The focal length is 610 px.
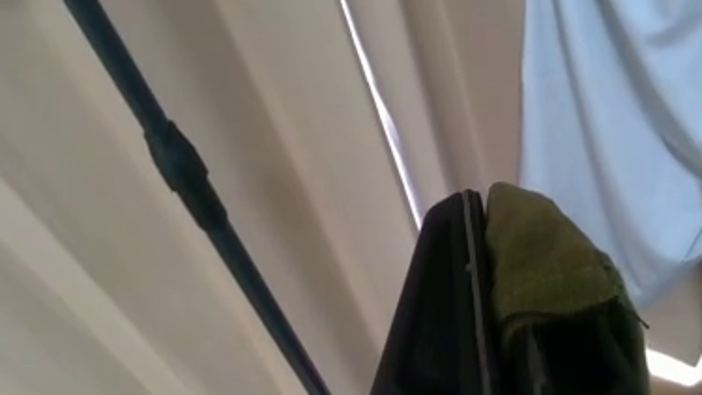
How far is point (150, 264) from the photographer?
2.800ft

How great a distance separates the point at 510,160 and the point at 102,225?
51.6 centimetres

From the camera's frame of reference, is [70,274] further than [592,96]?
Yes

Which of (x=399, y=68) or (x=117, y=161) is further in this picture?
(x=117, y=161)

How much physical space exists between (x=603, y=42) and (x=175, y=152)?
16.08 inches

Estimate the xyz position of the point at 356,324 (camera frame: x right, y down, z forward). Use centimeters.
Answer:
(1.2, 21.3, 103.1)

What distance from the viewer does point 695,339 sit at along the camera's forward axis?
1025 mm

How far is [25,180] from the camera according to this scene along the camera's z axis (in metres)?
0.722

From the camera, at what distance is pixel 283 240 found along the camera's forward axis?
2.845ft

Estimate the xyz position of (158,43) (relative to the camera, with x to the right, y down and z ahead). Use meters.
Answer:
(-0.188, -0.152, 0.661)

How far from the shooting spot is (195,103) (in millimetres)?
710

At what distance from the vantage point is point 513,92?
733 millimetres

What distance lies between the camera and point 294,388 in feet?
3.557

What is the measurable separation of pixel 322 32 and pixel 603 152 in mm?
328

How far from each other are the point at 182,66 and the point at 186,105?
0.043m

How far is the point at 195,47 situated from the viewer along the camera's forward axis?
683 millimetres

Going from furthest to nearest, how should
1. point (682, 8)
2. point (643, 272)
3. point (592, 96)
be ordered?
point (643, 272)
point (592, 96)
point (682, 8)

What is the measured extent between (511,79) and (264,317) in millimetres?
390

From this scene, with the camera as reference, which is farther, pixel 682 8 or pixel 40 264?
pixel 40 264

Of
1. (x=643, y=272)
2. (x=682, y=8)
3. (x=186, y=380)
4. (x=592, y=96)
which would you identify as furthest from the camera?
(x=186, y=380)

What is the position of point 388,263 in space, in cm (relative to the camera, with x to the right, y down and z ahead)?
(5.5, 9.3, 86.9)

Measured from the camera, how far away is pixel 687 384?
1037mm

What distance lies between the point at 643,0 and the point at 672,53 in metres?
0.058
